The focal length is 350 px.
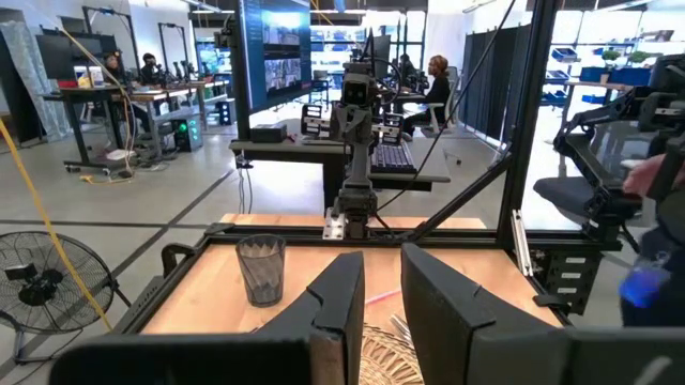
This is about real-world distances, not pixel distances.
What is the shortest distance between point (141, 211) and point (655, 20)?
5.576 m

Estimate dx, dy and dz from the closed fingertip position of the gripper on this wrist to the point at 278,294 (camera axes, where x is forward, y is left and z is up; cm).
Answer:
(52.6, 13.2, -16.2)

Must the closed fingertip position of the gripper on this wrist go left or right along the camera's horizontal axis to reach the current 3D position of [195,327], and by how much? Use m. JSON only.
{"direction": "left", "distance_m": 0.260}

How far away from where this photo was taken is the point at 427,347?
80 millimetres

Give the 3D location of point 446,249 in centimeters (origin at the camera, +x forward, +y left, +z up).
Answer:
(81.5, -23.9, -12.6)

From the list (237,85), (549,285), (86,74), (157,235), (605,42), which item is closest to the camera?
(549,285)

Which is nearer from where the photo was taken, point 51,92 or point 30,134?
point 51,92

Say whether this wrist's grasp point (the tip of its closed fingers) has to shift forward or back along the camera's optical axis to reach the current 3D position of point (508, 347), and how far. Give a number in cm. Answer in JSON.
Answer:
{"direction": "back", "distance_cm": 6.3}

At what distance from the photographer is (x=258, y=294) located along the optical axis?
2.024ft

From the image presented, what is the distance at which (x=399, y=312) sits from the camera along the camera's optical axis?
2.006 ft

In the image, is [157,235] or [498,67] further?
[498,67]

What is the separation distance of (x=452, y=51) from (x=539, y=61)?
4.261 m

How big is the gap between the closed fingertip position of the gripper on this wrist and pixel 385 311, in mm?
542

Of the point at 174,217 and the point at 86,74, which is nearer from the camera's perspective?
the point at 174,217

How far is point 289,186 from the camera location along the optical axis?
3406 mm

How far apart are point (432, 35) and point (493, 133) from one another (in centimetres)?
146.6

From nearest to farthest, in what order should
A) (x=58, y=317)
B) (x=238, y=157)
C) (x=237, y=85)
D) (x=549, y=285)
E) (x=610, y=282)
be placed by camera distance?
(x=549, y=285)
(x=237, y=85)
(x=238, y=157)
(x=58, y=317)
(x=610, y=282)

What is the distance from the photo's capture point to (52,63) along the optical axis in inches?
132.97

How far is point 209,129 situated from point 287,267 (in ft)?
17.595

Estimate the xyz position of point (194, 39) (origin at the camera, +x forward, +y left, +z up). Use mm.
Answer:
(4843, 2127, 2214)

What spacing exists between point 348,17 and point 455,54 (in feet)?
4.833

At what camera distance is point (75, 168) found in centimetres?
387.1

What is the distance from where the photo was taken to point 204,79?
191.31 inches

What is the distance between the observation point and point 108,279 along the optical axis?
155.1cm

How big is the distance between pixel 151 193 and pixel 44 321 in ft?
6.567

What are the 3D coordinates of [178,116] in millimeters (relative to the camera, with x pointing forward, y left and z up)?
(4402, 2134, 1024)

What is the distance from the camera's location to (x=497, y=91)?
171.58 inches
